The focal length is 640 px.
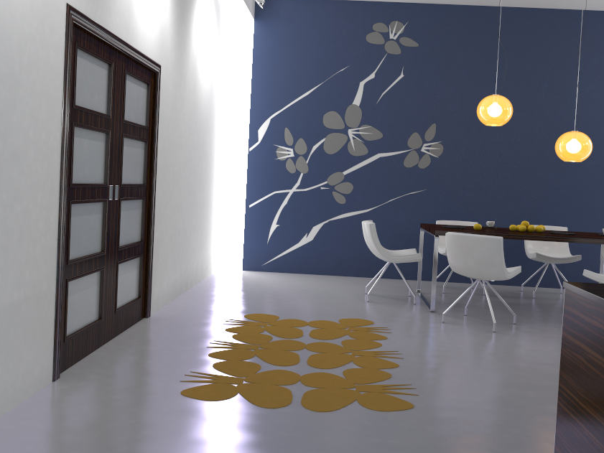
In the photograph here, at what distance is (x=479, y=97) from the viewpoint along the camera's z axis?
7.91 meters

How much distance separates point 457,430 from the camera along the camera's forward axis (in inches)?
122

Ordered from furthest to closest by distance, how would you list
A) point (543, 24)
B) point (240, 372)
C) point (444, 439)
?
point (543, 24)
point (240, 372)
point (444, 439)

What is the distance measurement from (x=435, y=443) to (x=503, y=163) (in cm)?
566

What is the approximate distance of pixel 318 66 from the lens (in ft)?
26.3

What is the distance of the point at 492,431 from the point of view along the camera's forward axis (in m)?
3.11

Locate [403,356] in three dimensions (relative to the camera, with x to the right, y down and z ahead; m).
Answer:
(0.71, 0.90, 4.42)

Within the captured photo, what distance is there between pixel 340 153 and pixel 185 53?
2734mm

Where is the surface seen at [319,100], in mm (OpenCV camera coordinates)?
(220, -1606, 8041)

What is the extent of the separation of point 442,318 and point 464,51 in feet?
12.7

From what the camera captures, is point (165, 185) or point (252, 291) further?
point (252, 291)

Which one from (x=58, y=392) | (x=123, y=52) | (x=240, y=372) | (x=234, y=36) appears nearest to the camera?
(x=58, y=392)

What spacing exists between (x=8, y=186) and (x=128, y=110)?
1776 mm

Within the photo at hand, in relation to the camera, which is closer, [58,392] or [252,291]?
[58,392]

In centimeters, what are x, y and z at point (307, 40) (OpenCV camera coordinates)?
(6, -236, 800)

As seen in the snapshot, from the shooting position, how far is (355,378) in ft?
12.6

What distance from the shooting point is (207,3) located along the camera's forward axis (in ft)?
22.1

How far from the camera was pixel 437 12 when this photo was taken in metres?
7.88

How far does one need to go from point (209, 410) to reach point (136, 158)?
2.31m

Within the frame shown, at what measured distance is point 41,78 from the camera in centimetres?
320

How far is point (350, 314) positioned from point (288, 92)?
345 cm

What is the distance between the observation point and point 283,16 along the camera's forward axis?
8.00 metres

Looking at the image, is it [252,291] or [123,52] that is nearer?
[123,52]
